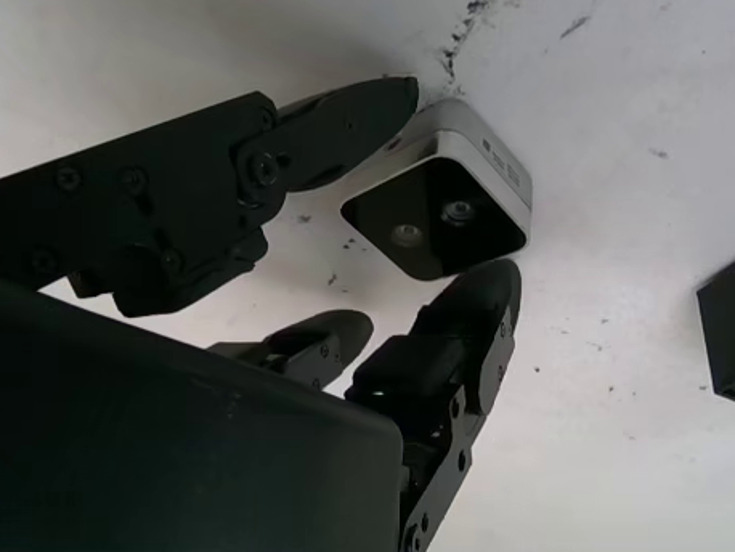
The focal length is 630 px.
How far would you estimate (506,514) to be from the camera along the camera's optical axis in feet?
1.31

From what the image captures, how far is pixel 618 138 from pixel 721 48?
0.03m

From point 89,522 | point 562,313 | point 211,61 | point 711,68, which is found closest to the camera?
point 89,522

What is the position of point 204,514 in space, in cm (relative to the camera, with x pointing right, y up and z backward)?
(-1.7, -2.5, -6.6)

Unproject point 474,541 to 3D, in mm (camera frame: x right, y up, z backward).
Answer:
(77, -193, -463)

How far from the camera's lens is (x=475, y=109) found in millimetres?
161

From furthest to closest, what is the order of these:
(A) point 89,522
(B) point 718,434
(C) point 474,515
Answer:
(C) point 474,515
(B) point 718,434
(A) point 89,522

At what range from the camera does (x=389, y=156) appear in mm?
164

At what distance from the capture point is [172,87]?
0.17 meters

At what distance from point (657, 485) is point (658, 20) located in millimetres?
260

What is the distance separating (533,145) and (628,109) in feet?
0.08

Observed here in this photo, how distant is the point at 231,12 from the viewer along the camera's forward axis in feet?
0.50

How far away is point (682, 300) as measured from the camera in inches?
8.05

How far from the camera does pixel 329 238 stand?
21.5cm

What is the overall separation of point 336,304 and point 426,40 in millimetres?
122

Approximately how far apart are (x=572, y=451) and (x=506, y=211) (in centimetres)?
19.2

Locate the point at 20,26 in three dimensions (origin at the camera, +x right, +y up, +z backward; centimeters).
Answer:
(-9.5, 6.8, -16.7)

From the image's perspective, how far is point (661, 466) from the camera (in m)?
0.30

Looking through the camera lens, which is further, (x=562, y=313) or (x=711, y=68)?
(x=562, y=313)

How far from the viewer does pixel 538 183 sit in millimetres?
177

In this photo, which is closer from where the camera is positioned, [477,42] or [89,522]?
[89,522]

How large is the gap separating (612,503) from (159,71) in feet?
1.04

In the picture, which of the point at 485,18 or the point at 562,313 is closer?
the point at 485,18
